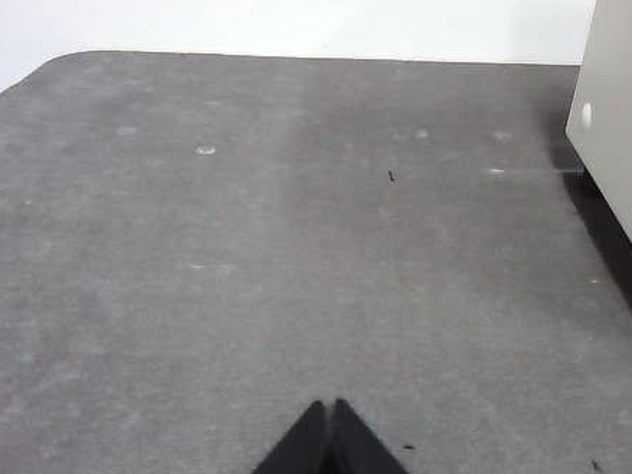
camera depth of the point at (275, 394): 0.287 m
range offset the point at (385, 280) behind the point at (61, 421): 0.088 m
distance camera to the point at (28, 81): 0.639 m
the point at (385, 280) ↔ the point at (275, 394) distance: 0.104 m
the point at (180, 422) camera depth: 0.273 m
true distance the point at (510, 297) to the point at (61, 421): 0.228 m
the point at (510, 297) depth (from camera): 0.348 m
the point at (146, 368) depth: 0.300 m
